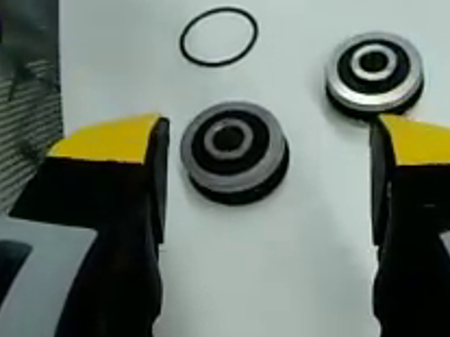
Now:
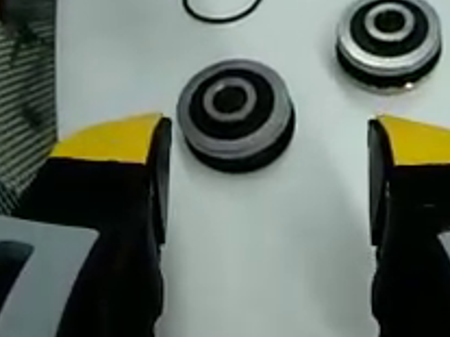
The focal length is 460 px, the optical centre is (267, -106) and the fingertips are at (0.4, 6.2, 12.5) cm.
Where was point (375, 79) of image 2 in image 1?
[362, 114]
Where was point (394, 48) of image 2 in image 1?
[379, 86]
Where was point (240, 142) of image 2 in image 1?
[238, 177]
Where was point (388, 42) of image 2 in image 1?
[373, 81]
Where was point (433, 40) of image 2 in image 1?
[415, 76]
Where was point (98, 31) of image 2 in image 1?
[100, 73]
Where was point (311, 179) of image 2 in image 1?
[306, 210]
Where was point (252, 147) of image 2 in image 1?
[250, 181]
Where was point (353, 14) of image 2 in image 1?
[340, 55]
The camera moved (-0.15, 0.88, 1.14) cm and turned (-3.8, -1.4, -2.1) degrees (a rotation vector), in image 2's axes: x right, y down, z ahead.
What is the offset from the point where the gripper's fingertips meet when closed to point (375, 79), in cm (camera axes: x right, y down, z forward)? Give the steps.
In image 1: (362, 114)
Lens distortion: too large to triangulate
Depth by eye ≈ 16.1 cm
Right of the camera ≈ 4.1 cm
Down from the camera ≈ 7.0 cm
Offset = (right, down, depth) - fingertips = (4.1, 7.0, 16.1) - (0.4, 6.2, 12.5) = (3.7, 0.8, 3.6) cm
Between the fingers? no
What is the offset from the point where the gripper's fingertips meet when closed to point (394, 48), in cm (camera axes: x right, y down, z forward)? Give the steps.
In image 1: (379, 86)
Lens distortion: large, but it mostly cancels out here
Without the rotation = (379, 86) rotated by (3.8, 1.4, 2.1) degrees = (382, 56)
Parallax in x = 382 - 394 = -12 px
Pixels from centre = 382 - 267 = 115 px
Depth = (focal length × move right - pixels from centre × move ahead) / parallax = (460 × (-0.15) - 115 × 1.14) / (-12) = (-69 - 131.1) / (-12) = -200.1 / (-12) = 16.7 cm
Right of the camera ≈ 4.9 cm
Down from the camera ≈ 6.0 cm
Offset = (right, down, depth) - fingertips = (4.9, 6.0, 16.7) - (0.4, 6.2, 12.5) = (4.5, -0.2, 4.2) cm
Between the fingers? no
